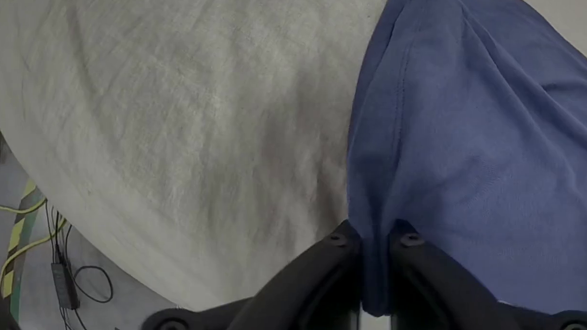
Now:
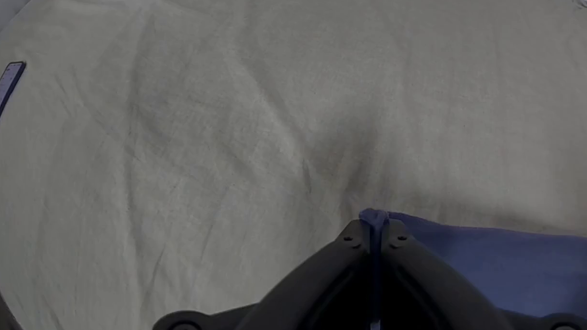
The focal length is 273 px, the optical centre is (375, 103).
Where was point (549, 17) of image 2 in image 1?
out of view
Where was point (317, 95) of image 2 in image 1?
out of view
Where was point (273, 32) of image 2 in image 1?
out of view
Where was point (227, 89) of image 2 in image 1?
out of view
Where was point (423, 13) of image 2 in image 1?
out of view
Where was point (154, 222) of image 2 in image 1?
out of view
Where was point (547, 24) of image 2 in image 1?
out of view
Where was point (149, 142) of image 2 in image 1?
out of view
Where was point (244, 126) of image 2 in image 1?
out of view
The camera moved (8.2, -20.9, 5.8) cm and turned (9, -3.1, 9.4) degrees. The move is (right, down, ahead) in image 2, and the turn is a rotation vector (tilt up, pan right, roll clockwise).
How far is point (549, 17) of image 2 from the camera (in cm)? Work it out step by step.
Match in image 1: out of view, so can't triangulate
Depth ~ 55.5 cm
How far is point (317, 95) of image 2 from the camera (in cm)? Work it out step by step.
Match in image 1: out of view, so can't triangulate
Depth ~ 27.6 cm
